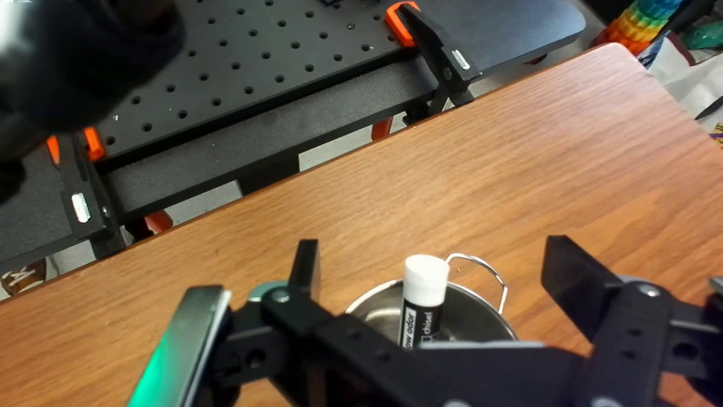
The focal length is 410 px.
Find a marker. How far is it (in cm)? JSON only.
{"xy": [425, 267], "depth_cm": 15.6}
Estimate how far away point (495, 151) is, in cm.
29.8
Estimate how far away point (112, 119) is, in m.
0.289
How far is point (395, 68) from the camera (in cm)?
34.4
